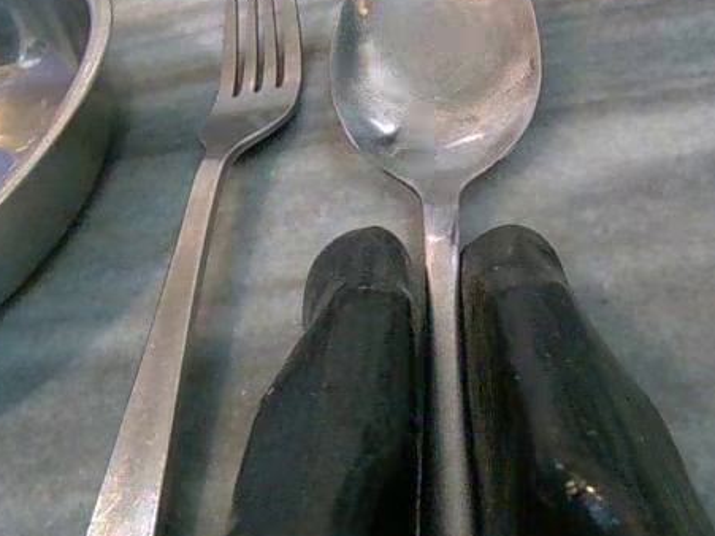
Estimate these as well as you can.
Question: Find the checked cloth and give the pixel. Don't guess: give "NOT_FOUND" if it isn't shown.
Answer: NOT_FOUND

Question: Where in the image can you see a spoon? Don't guess: give "NOT_FOUND" if it isn't shown.
Answer: (435, 57)

Question: Depth of the spot at (146, 333) from the viewer? Roughly is fine. Write numbers in words.
Answer: Eleven centimetres.

Question: If I'm looking through this camera, how far away is the spot at (661, 65)? Roughly is fine. Write numbers in words.
Answer: Eleven centimetres.

